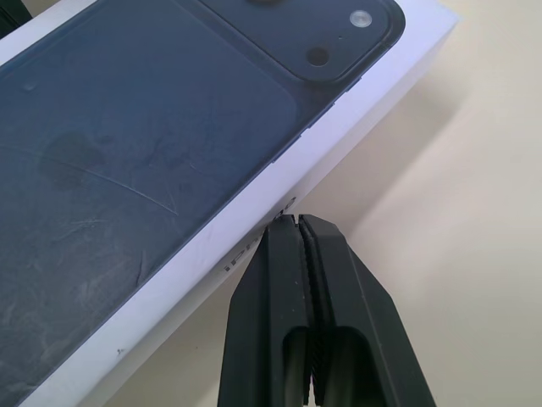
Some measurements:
sensor-to-spot at pixel (255, 199) distance: 84 mm
sensor-to-spot at pixel (235, 198) distance: 84 mm
sensor-to-spot at pixel (74, 304) distance: 76 mm
sensor-to-spot at pixel (170, 51) distance: 97 mm
sensor-to-spot at pixel (118, 291) distance: 77 mm
sensor-to-spot at pixel (279, 242) distance: 73 mm
